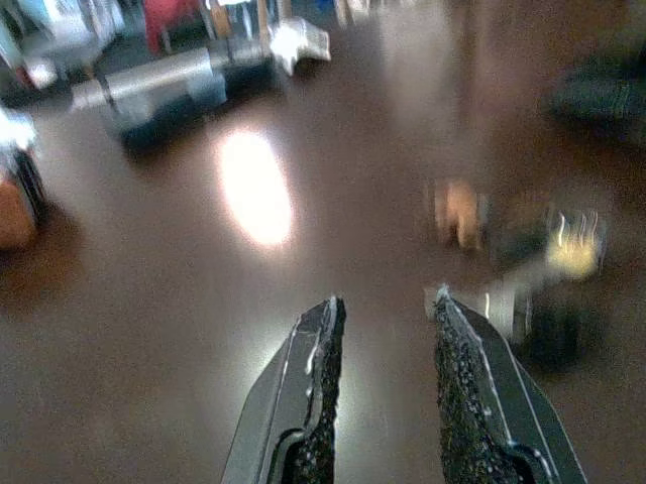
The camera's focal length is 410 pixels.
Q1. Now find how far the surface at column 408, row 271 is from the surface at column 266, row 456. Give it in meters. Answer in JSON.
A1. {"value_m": 0.157}

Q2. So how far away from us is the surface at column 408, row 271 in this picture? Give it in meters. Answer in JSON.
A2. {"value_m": 0.209}

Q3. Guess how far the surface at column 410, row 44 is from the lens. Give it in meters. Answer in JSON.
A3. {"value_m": 0.499}

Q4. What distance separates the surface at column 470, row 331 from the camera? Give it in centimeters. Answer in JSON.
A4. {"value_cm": 8.4}

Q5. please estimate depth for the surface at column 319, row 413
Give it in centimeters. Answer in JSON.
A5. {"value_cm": 6.8}

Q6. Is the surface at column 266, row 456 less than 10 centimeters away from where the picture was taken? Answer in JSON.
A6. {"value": true}

